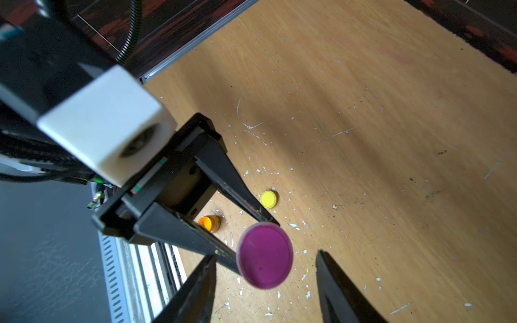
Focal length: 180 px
How far should the jaws open to grab the round magenta lid at (264, 248)? Reply in plain English.
The width of the round magenta lid at (264, 248) is 3.2 centimeters.
Is the round magenta lid at (264, 248) or is the yellow cap at (268, 196) the farther one from the camera? Reply in plain English.
Of the round magenta lid at (264, 248) and the yellow cap at (268, 196), the one sitting further away is the yellow cap.
Give me the direct distance from the paint jar at (210, 222) to the round magenta lid at (264, 248). Reply in plain English.
The Euclidean distance from the paint jar at (210, 222) to the round magenta lid at (264, 248) measures 27.2 centimeters.
What distance is the paint jar at (210, 222) from the camera at? Reply in plain English.
Seen from the camera, the paint jar at (210, 222) lies at a depth of 34.7 centimeters.
